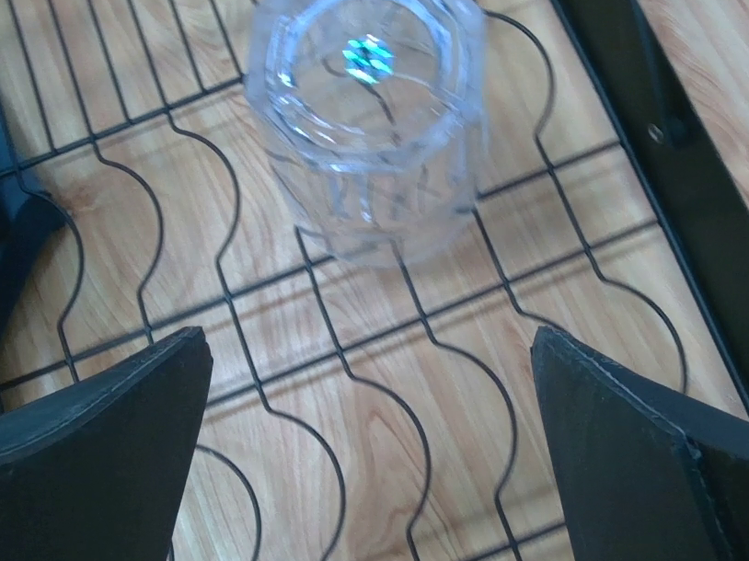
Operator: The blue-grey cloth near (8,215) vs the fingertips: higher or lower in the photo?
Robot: In the photo, the blue-grey cloth near (8,215) appears higher than the fingertips.
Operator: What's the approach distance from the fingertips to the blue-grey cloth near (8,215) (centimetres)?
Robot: Around 10.5 centimetres to go.
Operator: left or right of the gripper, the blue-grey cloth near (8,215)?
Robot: Hmm, left.
